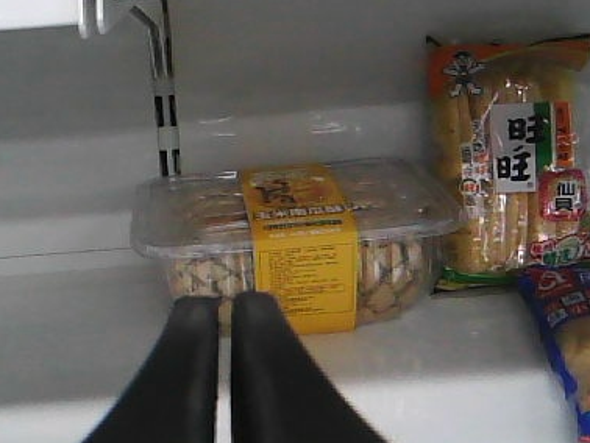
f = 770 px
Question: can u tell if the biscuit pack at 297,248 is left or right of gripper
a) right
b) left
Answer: a

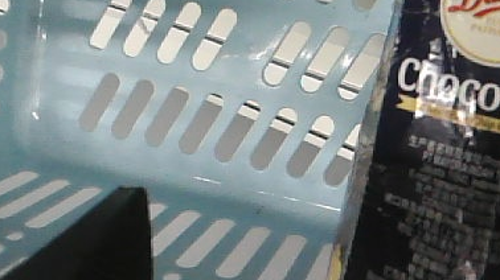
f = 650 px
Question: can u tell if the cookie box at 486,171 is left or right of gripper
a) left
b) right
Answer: b

